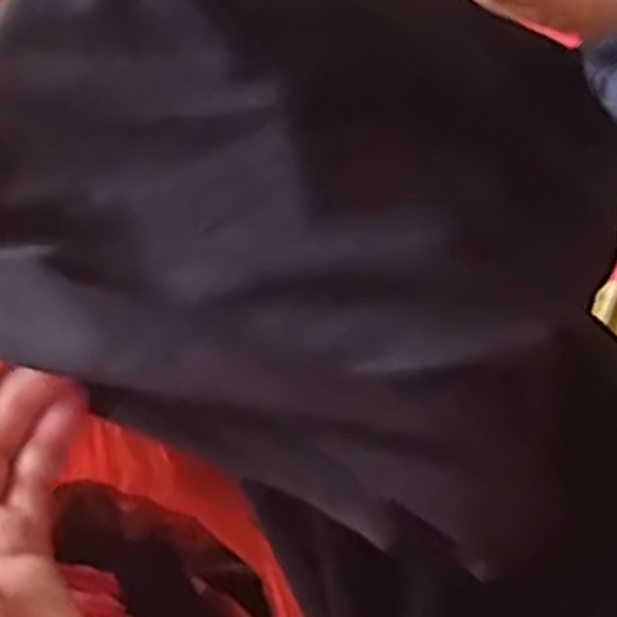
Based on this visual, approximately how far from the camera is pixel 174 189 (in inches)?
13.26

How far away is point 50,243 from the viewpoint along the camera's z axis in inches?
12.74

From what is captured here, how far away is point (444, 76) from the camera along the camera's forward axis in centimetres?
36.9

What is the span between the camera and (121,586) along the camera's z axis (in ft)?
2.126

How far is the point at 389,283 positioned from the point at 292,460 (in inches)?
2.37

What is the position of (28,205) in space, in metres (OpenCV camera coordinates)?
(-0.086, -0.031, 0.326)

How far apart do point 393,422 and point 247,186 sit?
0.282ft

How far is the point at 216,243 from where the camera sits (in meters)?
0.332

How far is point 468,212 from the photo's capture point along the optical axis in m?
0.359

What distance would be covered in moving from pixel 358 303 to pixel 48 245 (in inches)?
3.74

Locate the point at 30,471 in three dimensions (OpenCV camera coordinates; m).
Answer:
(-0.088, 0.051, 0.345)

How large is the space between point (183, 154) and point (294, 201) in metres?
0.039

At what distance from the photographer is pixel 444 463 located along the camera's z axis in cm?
31.3

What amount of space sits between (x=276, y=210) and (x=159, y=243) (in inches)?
1.48

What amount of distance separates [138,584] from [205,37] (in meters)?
0.407

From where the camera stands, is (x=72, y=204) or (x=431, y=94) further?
(x=431, y=94)

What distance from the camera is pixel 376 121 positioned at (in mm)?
352

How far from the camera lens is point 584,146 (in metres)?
0.383

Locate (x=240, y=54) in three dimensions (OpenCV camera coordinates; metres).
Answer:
(-0.022, -0.082, 0.342)
